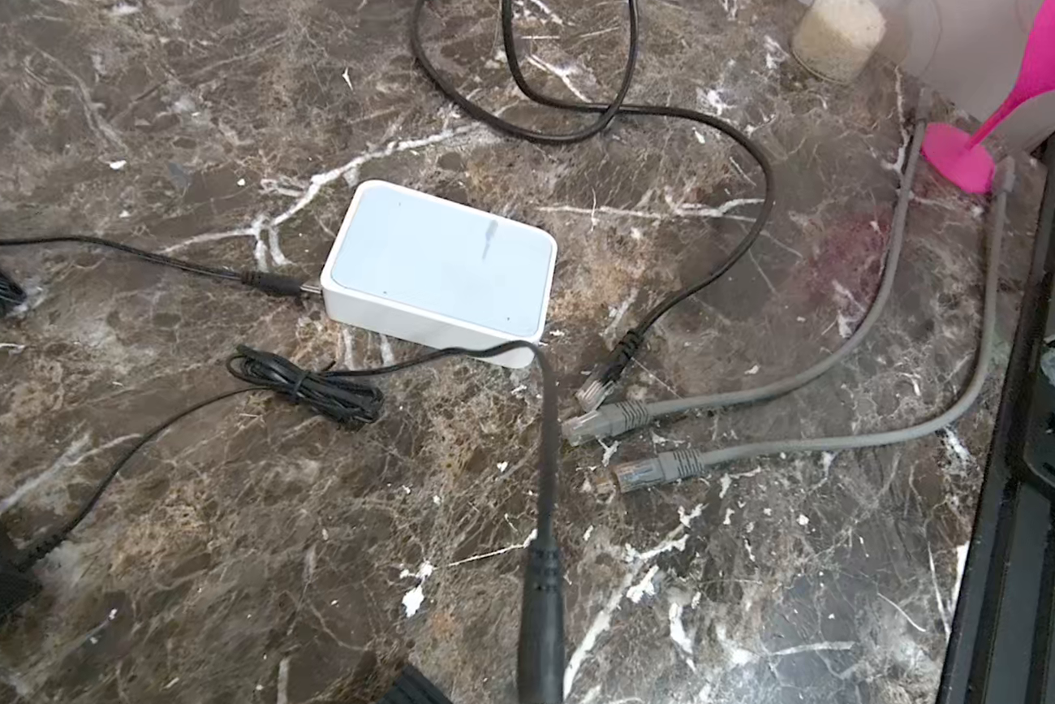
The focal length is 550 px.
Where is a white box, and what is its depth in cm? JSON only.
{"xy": [434, 275], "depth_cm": 25.9}
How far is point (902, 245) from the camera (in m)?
0.389
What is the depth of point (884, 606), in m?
0.268
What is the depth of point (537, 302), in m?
0.267
